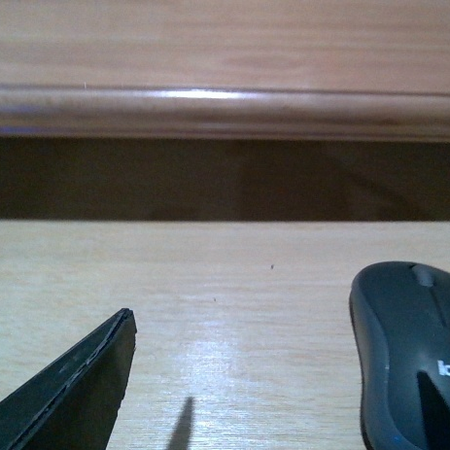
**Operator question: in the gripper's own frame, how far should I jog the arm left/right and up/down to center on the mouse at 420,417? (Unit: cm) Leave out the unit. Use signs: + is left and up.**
[-4.8, -5.1]

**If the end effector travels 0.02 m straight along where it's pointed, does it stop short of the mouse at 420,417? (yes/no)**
No.

